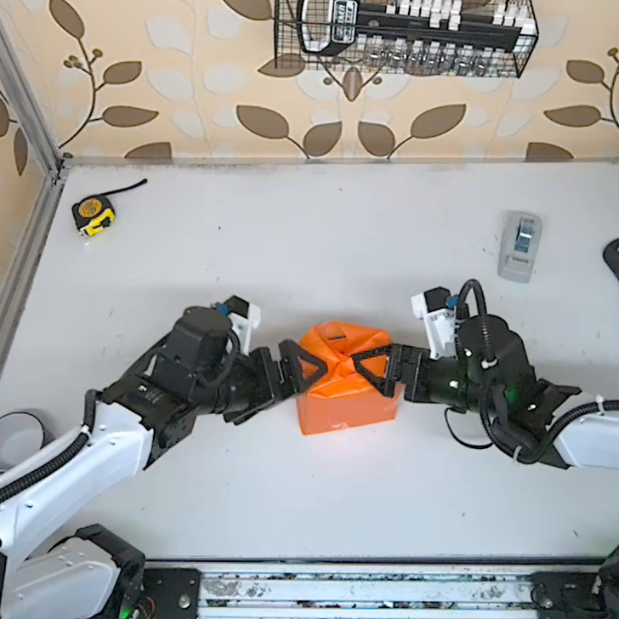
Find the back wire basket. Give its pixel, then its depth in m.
(443, 2), 0.824 m
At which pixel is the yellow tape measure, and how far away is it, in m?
(91, 212), 1.109 m
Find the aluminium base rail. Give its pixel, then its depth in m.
(167, 608), 0.749 m
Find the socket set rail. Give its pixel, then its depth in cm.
(332, 17), 85.6 cm
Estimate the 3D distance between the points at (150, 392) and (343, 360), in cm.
27.7
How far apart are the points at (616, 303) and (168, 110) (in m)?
0.857
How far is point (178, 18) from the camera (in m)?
1.026
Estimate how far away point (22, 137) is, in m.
1.174
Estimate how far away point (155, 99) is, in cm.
114.8
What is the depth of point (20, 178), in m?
1.169
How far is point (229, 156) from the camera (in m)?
1.259
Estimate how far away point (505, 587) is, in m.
0.771
